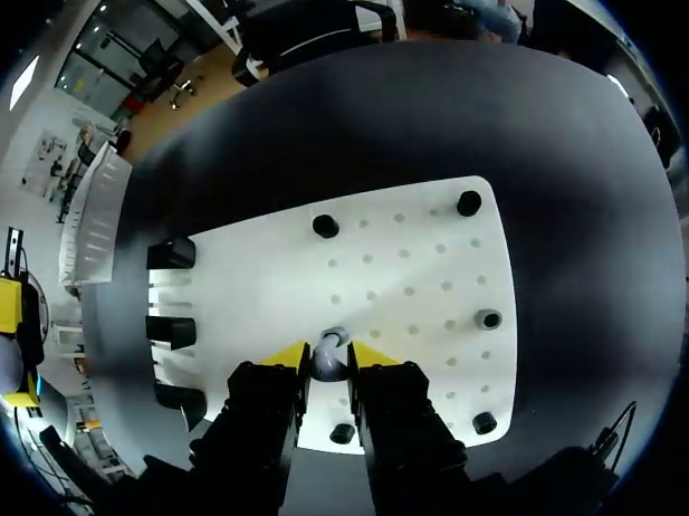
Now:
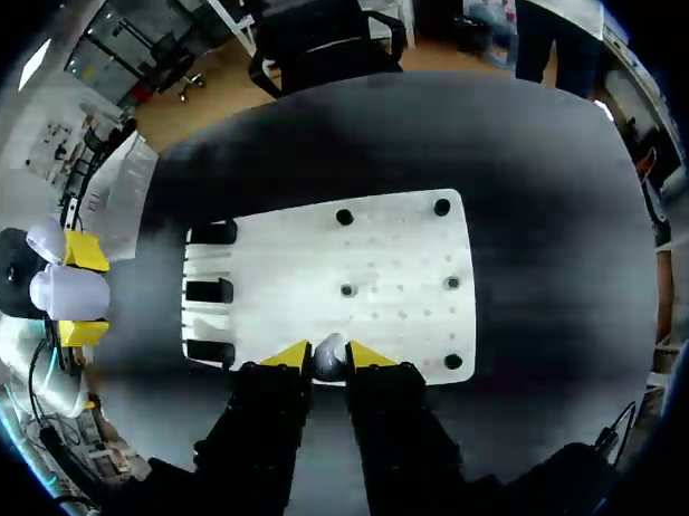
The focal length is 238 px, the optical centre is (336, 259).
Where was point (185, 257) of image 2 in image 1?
[149, 282]
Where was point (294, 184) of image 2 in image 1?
[264, 185]
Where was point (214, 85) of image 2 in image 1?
[205, 91]
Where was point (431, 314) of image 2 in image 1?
[457, 358]
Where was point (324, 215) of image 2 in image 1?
[301, 223]
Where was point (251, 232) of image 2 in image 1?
[214, 252]
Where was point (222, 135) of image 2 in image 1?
[190, 136]
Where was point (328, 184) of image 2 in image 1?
[307, 181]
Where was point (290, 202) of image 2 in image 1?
[260, 209]
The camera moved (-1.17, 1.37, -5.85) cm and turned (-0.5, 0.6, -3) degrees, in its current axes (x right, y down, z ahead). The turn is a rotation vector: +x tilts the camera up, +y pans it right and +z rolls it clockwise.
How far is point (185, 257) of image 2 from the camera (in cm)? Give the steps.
In image 1: (149, 282)
Lens distortion: too large to triangulate
Depth by eye ~ 24.5 cm
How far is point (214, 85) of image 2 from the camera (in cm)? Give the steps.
In image 1: (205, 91)
Lens distortion: too large to triangulate
Depth by eye ~ 166.9 cm
